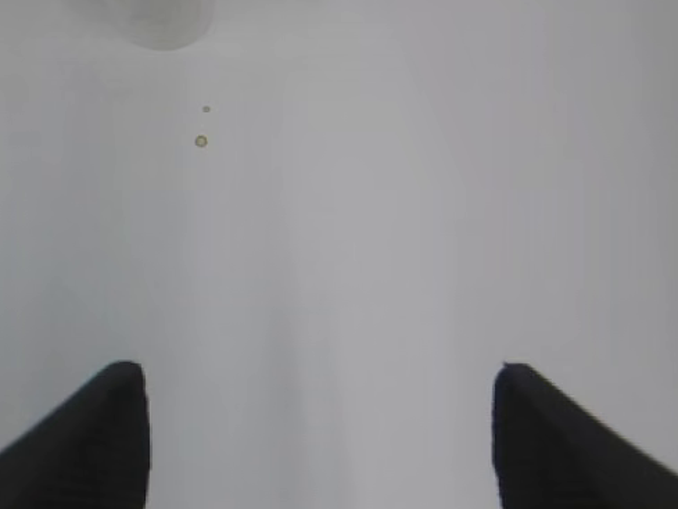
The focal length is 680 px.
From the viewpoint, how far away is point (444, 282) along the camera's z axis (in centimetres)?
32.6

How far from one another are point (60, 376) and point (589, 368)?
23.9 cm

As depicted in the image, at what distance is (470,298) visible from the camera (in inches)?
12.81

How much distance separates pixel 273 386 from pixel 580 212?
0.17m

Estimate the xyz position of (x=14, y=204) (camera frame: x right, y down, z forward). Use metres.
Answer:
(-0.153, -0.024, 0.318)

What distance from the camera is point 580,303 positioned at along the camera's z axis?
329mm

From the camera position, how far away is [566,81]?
0.36m

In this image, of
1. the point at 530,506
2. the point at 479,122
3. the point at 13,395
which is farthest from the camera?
the point at 479,122

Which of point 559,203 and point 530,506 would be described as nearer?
point 530,506

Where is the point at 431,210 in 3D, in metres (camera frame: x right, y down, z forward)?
(0.045, -0.022, 0.336)

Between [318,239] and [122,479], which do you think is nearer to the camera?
[122,479]

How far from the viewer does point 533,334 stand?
1.061 feet

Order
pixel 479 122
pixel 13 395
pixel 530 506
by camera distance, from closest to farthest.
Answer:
pixel 530 506 → pixel 13 395 → pixel 479 122

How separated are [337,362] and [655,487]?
236 mm

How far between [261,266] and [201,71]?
108mm

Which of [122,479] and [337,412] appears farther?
[337,412]

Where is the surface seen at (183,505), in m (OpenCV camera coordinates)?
(-0.066, 0.106, 0.291)

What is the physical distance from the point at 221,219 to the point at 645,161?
214 millimetres

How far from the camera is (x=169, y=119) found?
336mm

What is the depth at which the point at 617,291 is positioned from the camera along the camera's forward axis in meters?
0.33

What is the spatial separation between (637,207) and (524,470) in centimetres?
27.4

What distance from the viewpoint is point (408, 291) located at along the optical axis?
324 mm

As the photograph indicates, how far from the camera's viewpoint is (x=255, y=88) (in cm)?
34.5
